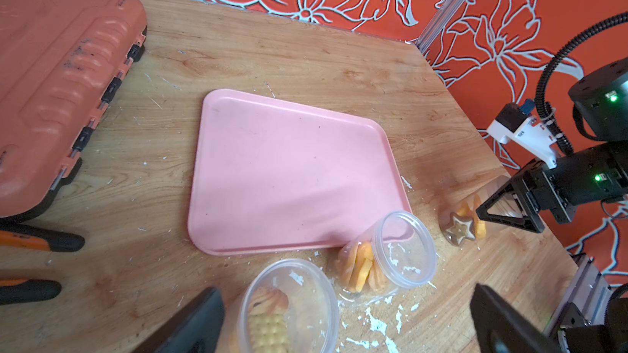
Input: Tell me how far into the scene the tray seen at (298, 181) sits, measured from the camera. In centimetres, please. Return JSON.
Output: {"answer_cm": 35.6}
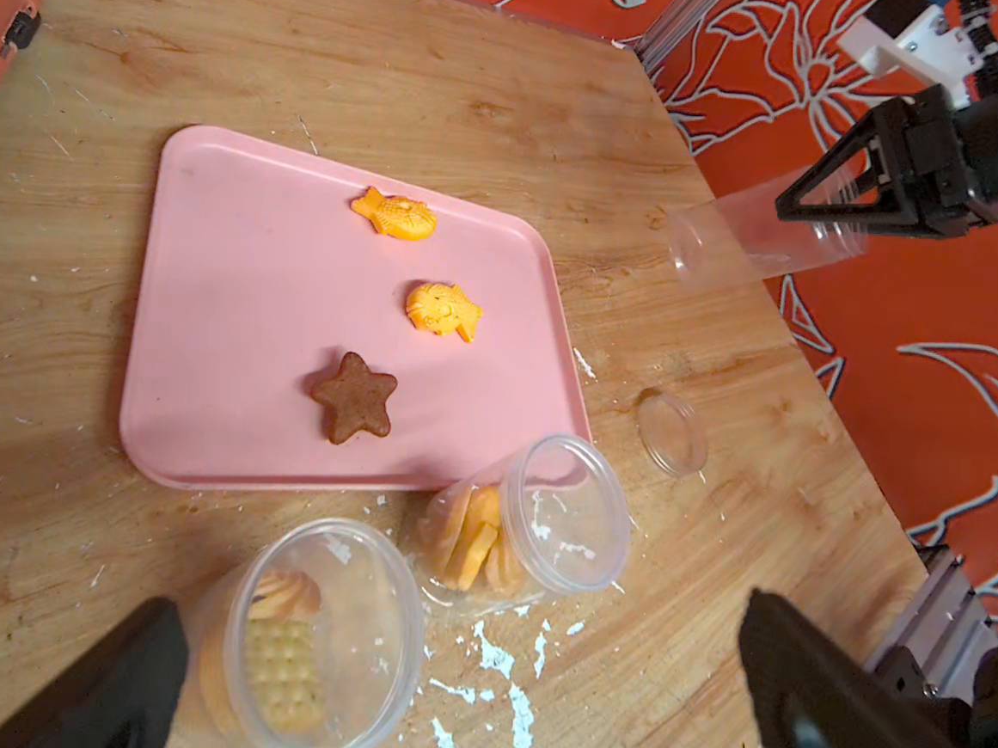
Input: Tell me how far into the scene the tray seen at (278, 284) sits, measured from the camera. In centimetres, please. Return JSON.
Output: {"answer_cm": 36.7}
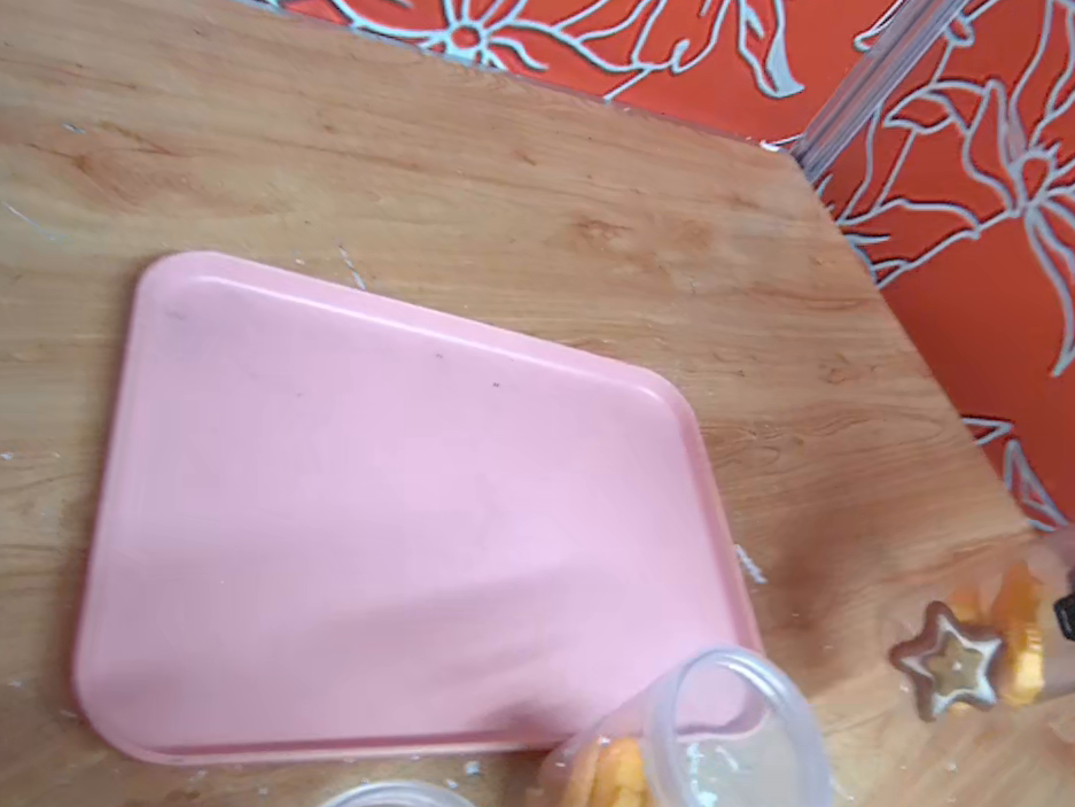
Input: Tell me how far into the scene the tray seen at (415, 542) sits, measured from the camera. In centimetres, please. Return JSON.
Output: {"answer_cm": 35.1}
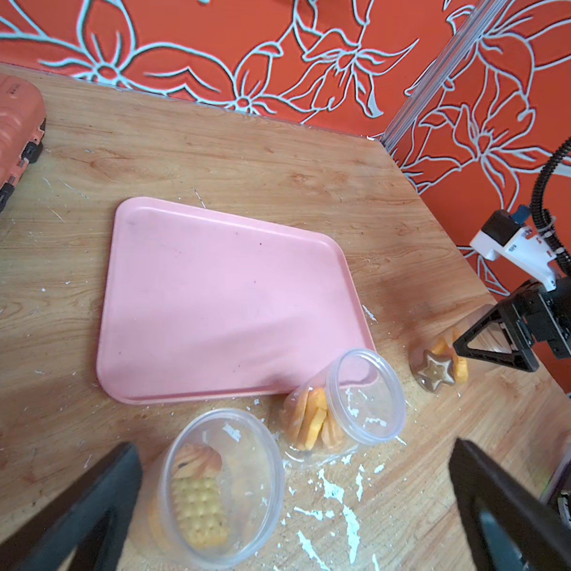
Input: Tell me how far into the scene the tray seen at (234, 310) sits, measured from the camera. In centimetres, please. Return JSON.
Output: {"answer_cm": 35.8}
